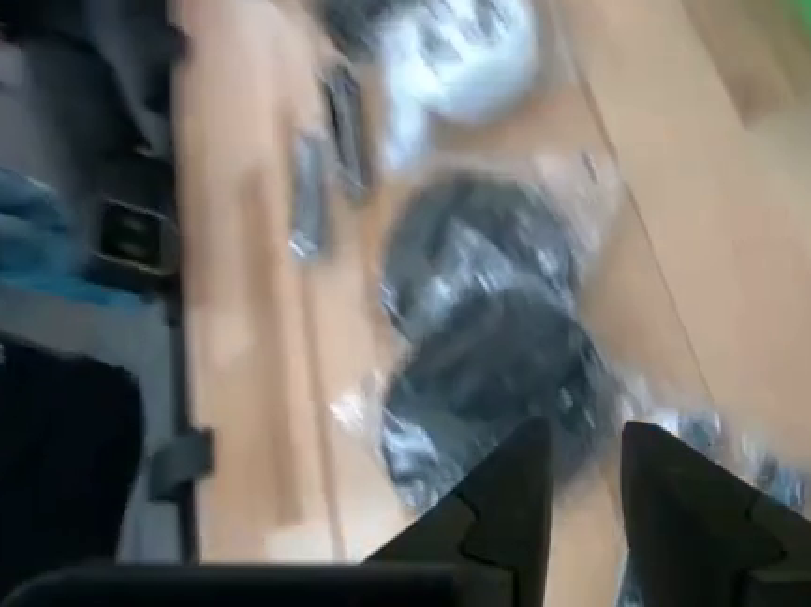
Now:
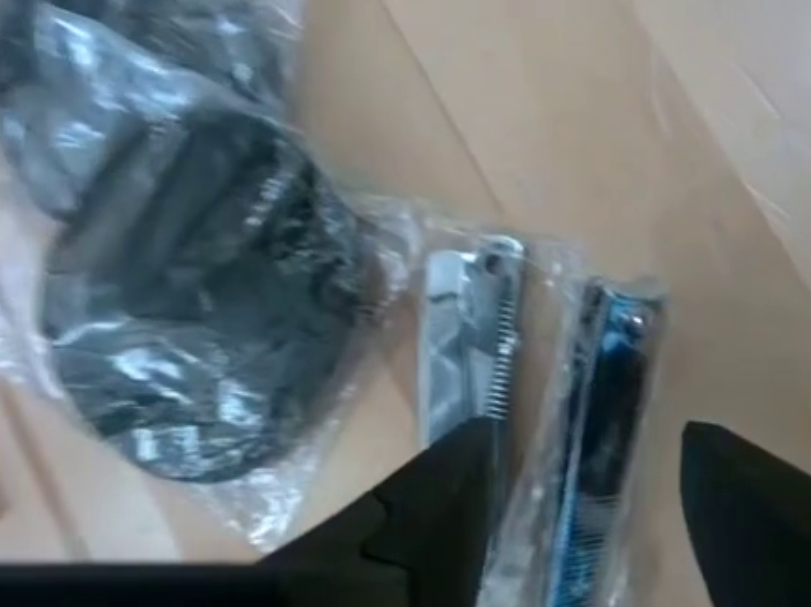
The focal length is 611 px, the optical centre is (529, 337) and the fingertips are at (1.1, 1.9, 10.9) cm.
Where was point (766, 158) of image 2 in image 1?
out of view
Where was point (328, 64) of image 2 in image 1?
[609, 280]
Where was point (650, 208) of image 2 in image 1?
out of view
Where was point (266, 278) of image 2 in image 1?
[538, 405]
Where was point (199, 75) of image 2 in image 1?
[527, 271]
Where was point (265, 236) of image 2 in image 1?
[548, 380]
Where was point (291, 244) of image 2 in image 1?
[564, 388]
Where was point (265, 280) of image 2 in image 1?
[537, 406]
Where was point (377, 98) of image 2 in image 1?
[639, 308]
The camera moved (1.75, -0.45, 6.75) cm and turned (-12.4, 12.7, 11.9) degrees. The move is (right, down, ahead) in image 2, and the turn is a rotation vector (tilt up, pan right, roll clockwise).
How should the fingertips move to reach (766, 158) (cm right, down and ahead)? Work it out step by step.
Match in image 1: out of view, so can't triangulate
Estimated depth ≈ 10.9 cm
Right of the camera = (x − centre x) × depth ÷ focal length = (766 − 529) × 10.9 ÷ 611 = 4.2 cm
Down from the camera = (y − centre y) × depth ÷ focal length = (158 − 337) × 10.9 ÷ 611 = -3.2 cm
From the fingertips = (right, down, depth) − fingertips = (4.2, -3.2, 10.9) − (1.1, 1.9, 10.9) = (3.1, -5.1, 0.0) cm
Between the fingers? no
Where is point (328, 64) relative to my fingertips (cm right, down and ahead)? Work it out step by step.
Match in image 1: (609, 280)
Lens distortion: small
With the camera's turn undone = (609, 280) rotated by (12.4, -12.7, -11.9) degrees = (446, 141)
Parallax in x = 446 − 328 = 118 px
Pixels from centre = 446 − 529 = -83 px
Depth = (focal length × move right − pixels from centre × move ahead) ÷ parallax = (611 × 1.75 − (-83) × 6.75) ÷ 118 = (1069.25 − (-560.25)) ÷ 118 = 1629.5 ÷ 118 = 13.8 cm
Right of the camera = (x − centre x) × depth ÷ focal length = (328 − 529) × 13.8 ÷ 611 = -4.5 cm
Down from the camera = (y − centre y) × depth ÷ focal length = (64 − 337) × 13.8 ÷ 611 = -6.2 cm
From the fingertips = (right, down, depth) − fingertips = (-4.5, -6.2, 13.8) − (1.1, 1.9, 10.9) = (-5.6, -8.1, 2.9) cm
Between the fingers? no
